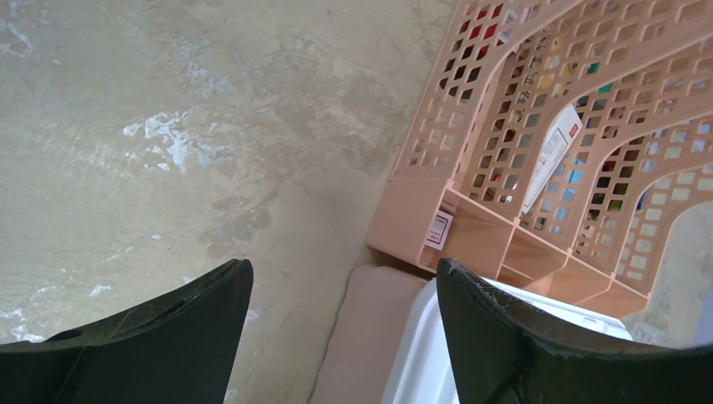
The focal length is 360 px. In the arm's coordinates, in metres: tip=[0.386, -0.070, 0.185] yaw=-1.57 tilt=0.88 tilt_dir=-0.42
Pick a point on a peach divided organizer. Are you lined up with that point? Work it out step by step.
Peach divided organizer: at (556, 156)
Going straight down, the gripper lands at: (261, 226)
Gap right in the image ≈ 0.290 m
Gap up in the image ≈ 0.067 m
Image right, in the arm's axes = (cos(yaw), sin(yaw)) = (cos(-1.57), sin(-1.57)) = (0.001, -1.000)
Image up, in the arm's axes = (-sin(yaw), cos(yaw)) = (1.000, 0.001)
Move = gap right · image right + gap up · image up = 0.290 · (0.001, -1.000) + 0.067 · (1.000, 0.001) = (0.067, -0.290) m
Goal = tip + move = (0.386, -0.070) + (0.067, -0.290) = (0.453, -0.360) m
Distance to move = √(0.067² + (-0.290)²) = 0.298 m
Lined up (within 0.02 m)? 0.298 ≥ 0.02, so no
